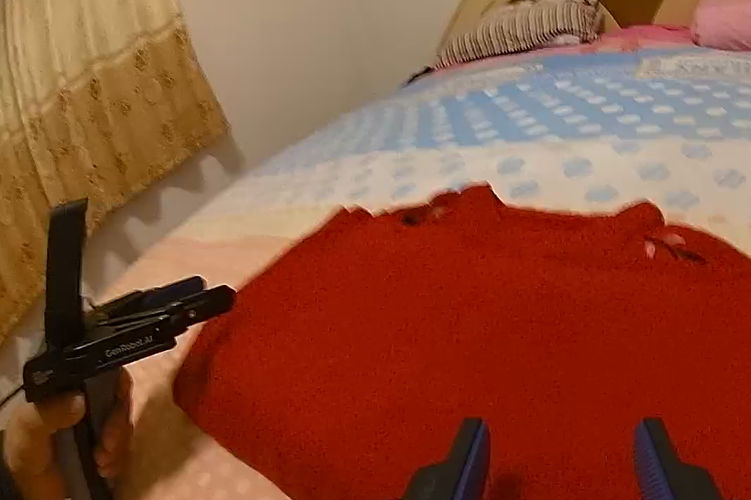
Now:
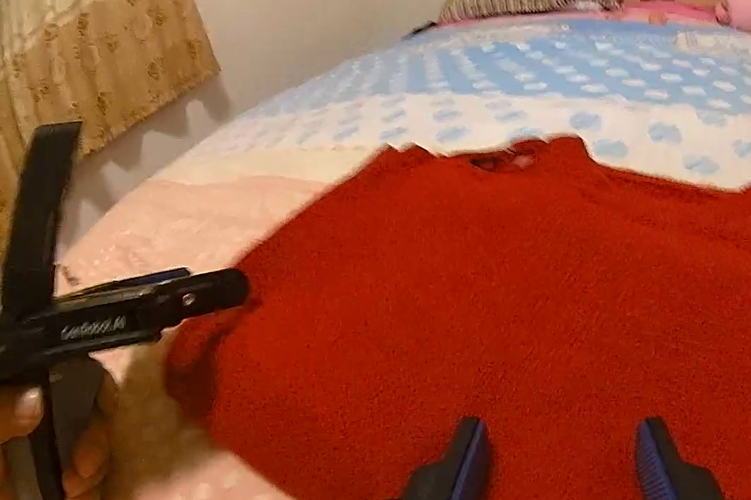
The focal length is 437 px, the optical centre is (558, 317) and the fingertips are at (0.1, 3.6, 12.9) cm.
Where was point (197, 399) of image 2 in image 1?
[203, 410]
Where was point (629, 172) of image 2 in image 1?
[528, 210]
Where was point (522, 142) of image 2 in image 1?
[440, 195]
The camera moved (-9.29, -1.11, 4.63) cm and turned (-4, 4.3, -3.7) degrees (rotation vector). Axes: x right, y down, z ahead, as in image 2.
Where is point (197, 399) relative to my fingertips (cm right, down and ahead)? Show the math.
Match in image 1: (203, 410)
Lens distortion: too large to triangulate
Depth by eye ≈ 15.6 cm
Right of the camera ≈ -17.6 cm
Down from the camera ≈ 4.0 cm
Offset = (right, down, depth) − fingertips = (-17.6, 4.0, 15.6) − (0.1, 3.6, 12.9) = (-17.7, 0.4, 2.7) cm
Between the fingers? no
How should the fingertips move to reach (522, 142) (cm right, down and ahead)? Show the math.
Match in image 1: (440, 195)
Lens distortion: small
Without the rotation = (440, 195) rotated by (4, -4.3, 3.7) degrees = (410, 149)
Shift in x = 410 − 522 = -112 px
Pixels from centre = 410 − 558 = -148 px
Depth = (focal length × move right − pixels from centre × move ahead) ÷ shift = (437 × (-9.29) − (-148) × 4.63) ÷ (-112) = (-4059.73 − (-685.24)) ÷ (-112) = -3374.49 ÷ (-112) = 30.1 cm
Right of the camera ≈ -2.7 cm
Down from the camera ≈ -12.9 cm
Offset = (right, down, depth) − fingertips = (-2.7, -12.9, 30.1) − (0.1, 3.6, 12.9) = (-2.8, -16.5, 17.2) cm
Between the fingers? no
